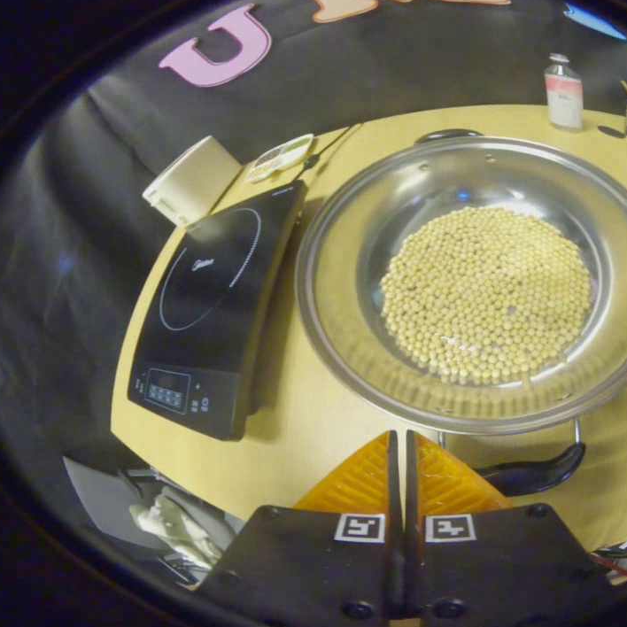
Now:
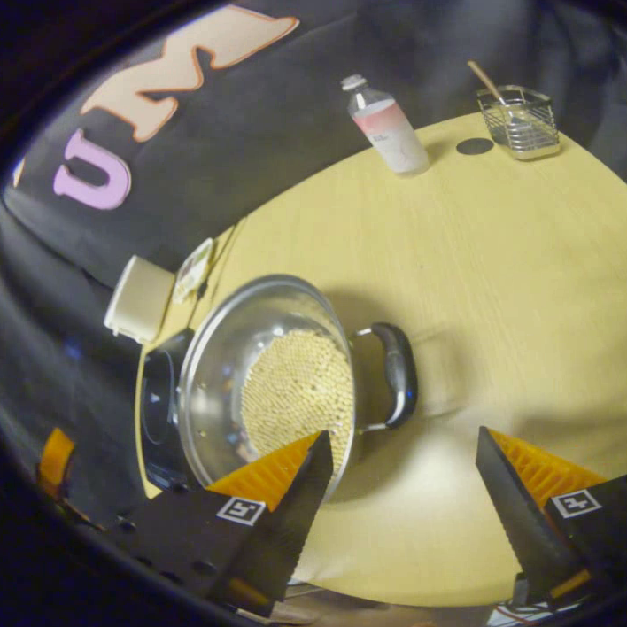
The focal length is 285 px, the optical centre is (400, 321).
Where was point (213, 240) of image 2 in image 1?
[315, 136]
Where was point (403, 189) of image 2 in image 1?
[557, 138]
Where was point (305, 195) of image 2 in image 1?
[449, 118]
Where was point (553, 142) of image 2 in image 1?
out of view
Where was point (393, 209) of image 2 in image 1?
[561, 146]
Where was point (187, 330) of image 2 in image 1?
[298, 186]
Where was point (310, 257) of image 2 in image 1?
hidden
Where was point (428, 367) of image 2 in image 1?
hidden
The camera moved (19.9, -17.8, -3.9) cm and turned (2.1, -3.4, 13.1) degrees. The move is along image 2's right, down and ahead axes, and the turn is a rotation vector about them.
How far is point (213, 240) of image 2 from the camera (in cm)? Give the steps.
Match in image 1: (315, 136)
Lens distortion: too large to triangulate
Depth ≈ 59.9 cm
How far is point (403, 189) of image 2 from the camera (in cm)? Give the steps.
Match in image 1: (557, 138)
Lens distortion: too large to triangulate
Depth ≈ 35.3 cm
